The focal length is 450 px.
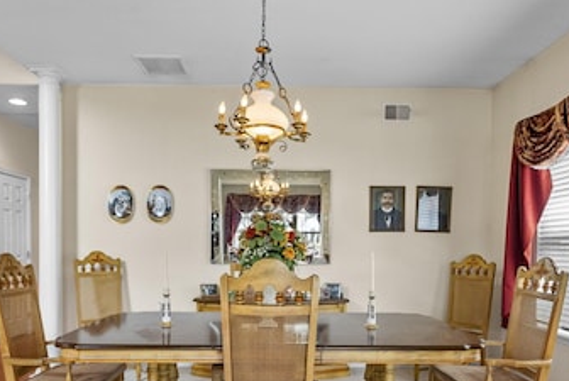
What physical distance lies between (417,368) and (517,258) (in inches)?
51.0

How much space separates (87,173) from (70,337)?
8.87 ft

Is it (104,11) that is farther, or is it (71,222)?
(71,222)

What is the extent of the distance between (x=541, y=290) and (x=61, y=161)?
4333mm

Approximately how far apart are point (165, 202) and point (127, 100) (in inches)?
43.3

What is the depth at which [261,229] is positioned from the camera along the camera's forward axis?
2.87 m

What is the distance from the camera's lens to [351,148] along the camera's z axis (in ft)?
15.6

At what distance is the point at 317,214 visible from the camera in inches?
184

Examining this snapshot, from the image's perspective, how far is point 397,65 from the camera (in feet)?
13.8

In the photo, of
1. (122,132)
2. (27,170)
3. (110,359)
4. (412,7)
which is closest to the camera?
(110,359)

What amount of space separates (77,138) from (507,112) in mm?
4246

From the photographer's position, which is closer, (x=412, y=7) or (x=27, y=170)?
(x=412, y=7)

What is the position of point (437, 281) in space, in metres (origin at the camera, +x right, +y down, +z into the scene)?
(1.59, 0.97, 4.65)

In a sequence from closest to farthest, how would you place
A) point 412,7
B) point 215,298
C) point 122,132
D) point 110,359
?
point 110,359, point 412,7, point 215,298, point 122,132

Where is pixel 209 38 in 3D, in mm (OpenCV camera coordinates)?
(-586, -1145, 3679)

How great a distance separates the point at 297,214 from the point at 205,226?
0.94 metres

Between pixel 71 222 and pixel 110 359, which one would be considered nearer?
pixel 110 359

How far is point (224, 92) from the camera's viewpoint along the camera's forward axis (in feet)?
15.6

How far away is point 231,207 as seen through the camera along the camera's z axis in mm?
4640

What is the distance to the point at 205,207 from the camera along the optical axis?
4.65 m

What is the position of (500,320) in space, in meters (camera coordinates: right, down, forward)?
(2.07, 1.27, 4.27)

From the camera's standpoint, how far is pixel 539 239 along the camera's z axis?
3.89 m

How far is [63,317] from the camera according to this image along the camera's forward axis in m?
4.41
